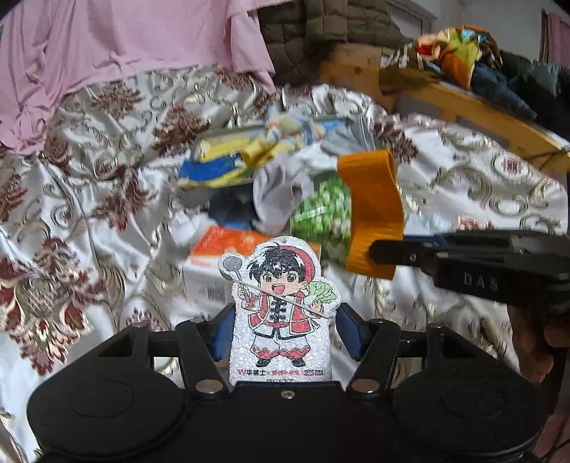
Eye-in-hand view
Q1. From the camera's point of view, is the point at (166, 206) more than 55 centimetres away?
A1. No.

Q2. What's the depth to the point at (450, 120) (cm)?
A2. 49.3 centimetres.

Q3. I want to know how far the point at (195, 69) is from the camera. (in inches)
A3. 25.0 inches.

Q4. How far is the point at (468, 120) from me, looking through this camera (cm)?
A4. 45.2 centimetres.

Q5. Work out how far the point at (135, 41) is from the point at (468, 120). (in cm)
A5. 109.7 centimetres.

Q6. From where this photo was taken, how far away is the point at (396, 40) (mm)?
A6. 672 millimetres.

